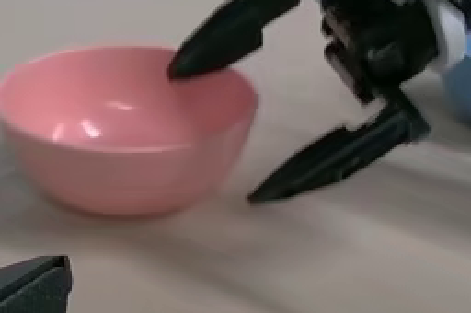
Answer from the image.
To pick up the pink bowl, how wide is it across?
a) 113 millimetres
b) 28 millimetres
c) 56 millimetres

a)

